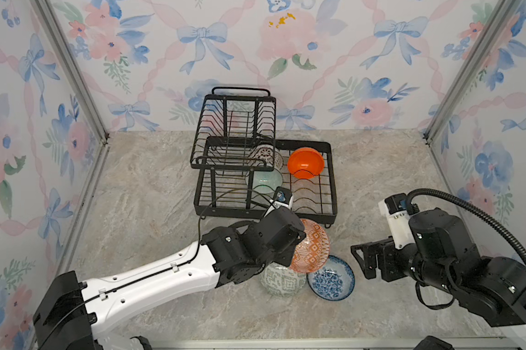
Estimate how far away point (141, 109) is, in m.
1.184
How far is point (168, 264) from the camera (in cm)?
48.4
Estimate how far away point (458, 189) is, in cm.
112.9
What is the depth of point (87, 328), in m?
0.400
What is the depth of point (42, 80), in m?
0.918
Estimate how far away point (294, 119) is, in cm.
123.0
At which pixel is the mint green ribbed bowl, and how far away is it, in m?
(265, 183), 1.064 m
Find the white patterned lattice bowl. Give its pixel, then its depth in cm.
(262, 159), 80.5 cm
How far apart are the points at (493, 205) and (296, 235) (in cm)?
72.2
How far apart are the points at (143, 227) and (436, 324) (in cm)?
80.2
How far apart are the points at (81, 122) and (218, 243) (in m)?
0.836
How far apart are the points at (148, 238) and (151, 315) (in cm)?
21.5
